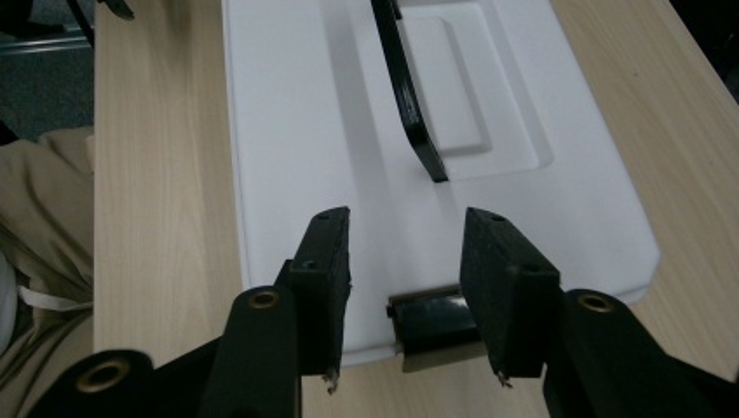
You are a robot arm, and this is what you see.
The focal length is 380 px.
distant one of the lid @ <305, 157>, the point at <230, 335>: The lid @ <305, 157>
depth to the point at <656, 96>: 37cm
closer: the point at <215, 183> or the point at <401, 300>: The point at <401, 300>
camera range to the point at <373, 166>: 16cm
